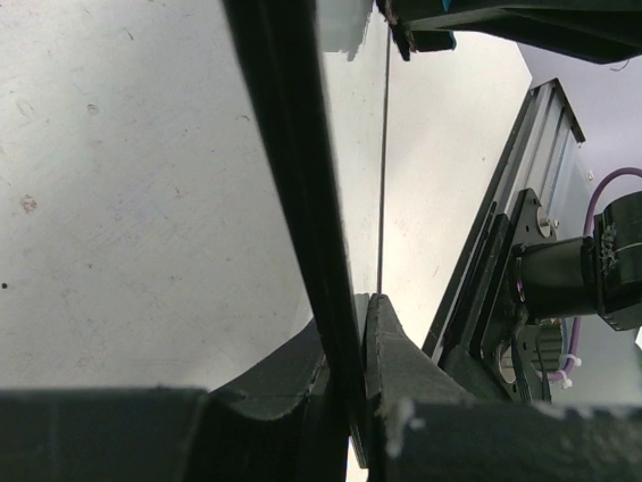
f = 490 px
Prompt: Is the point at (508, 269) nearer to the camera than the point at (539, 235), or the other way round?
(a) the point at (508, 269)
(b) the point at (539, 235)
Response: (a)

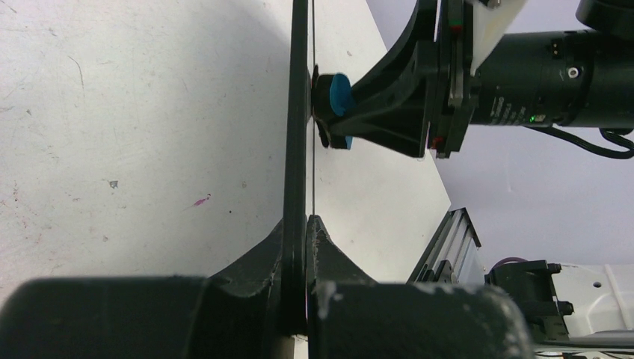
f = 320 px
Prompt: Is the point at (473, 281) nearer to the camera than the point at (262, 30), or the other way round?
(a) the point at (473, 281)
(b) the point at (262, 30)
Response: (b)

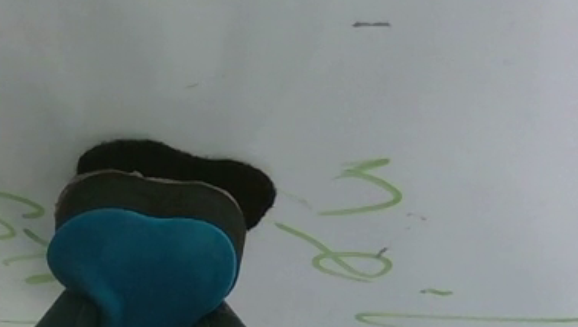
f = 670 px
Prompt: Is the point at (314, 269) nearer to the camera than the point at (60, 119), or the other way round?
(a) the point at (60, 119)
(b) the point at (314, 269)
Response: (a)

